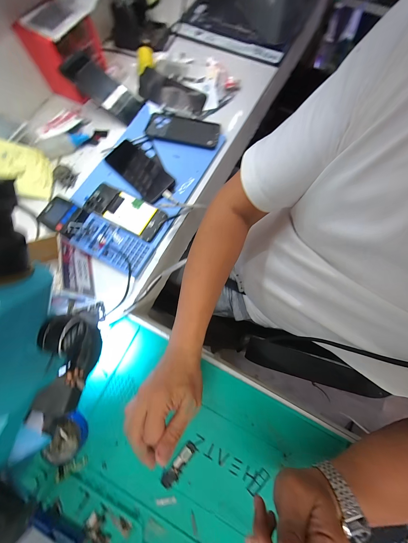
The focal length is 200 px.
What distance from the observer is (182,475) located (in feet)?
1.009

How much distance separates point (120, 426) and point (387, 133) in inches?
19.26

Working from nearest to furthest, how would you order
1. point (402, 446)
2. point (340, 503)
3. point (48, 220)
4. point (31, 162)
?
point (340, 503)
point (402, 446)
point (48, 220)
point (31, 162)

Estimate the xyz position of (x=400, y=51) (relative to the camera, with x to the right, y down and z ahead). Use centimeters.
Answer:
(14.7, -16.5, 15.3)

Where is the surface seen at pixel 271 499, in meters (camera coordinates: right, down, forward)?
(0.096, 0.325, 0.292)

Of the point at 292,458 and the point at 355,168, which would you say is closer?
the point at 355,168

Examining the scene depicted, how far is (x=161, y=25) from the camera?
0.598 meters

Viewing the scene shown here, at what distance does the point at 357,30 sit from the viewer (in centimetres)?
126.2

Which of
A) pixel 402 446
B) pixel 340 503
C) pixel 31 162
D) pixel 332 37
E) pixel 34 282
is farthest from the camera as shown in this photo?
pixel 332 37

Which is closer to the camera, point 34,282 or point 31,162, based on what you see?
point 34,282

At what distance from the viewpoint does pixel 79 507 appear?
29.9cm

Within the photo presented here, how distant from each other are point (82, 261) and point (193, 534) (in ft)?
1.470

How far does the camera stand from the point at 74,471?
1.007ft

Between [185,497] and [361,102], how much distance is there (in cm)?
52.2

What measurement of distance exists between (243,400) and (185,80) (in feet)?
2.368

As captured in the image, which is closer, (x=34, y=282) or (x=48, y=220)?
(x=34, y=282)

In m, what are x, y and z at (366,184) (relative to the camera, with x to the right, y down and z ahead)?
(0.151, -0.081, 0.190)

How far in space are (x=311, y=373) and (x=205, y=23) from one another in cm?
99.7

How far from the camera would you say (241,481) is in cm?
30.3

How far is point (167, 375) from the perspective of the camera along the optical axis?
0.899 feet

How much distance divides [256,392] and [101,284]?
13.18 inches

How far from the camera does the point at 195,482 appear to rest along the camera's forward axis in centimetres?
30.4

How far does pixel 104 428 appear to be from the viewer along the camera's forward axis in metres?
0.325
